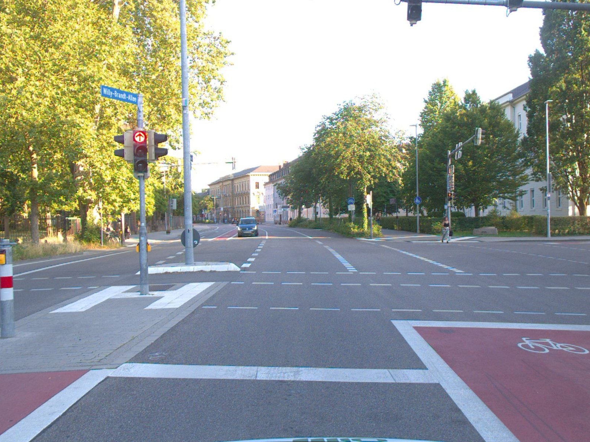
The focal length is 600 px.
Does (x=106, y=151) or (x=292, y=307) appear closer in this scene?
(x=292, y=307)

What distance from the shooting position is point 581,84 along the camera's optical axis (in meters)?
43.9

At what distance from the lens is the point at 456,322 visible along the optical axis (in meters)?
8.83

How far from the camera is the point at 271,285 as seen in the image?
531 inches

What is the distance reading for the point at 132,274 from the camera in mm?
17800

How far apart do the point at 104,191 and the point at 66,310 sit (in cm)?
3141

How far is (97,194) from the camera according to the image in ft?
131

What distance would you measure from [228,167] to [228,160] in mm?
555

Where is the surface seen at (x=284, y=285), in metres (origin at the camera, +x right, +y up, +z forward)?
(-0.25, -1.41, 13.63)

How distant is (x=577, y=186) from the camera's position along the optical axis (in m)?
42.2

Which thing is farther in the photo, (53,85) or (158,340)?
(53,85)

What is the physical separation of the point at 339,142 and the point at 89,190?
1778 centimetres

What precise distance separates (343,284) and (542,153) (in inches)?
1353

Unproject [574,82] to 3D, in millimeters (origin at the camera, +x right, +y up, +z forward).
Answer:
(19276, 9129, 40635)

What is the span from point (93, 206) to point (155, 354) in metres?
33.8

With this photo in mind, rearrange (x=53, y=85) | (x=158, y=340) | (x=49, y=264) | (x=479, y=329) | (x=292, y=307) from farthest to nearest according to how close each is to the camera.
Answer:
(x=53, y=85) > (x=49, y=264) > (x=292, y=307) > (x=479, y=329) > (x=158, y=340)

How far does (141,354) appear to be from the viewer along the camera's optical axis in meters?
6.65

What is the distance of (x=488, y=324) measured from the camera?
8.78m

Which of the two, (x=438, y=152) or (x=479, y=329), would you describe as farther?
(x=438, y=152)

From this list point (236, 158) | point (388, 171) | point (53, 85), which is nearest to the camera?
point (53, 85)

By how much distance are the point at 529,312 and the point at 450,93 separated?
1944 inches

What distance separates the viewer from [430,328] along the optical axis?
8.30 metres

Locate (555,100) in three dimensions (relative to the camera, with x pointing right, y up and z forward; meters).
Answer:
(18.83, 8.30, 42.57)
